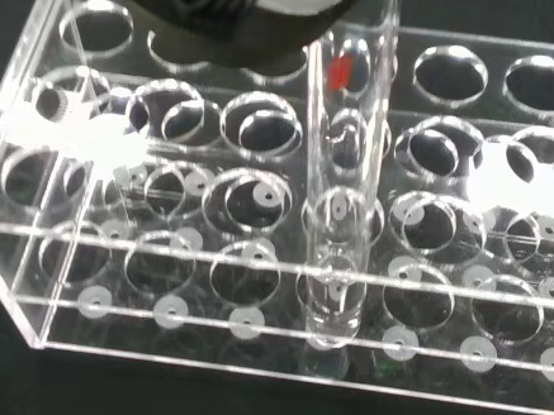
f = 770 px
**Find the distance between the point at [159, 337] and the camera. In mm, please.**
239 millimetres

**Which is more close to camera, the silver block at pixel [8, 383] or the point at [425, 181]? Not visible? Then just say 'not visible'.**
not visible

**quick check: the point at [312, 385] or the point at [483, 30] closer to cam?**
The point at [312, 385]

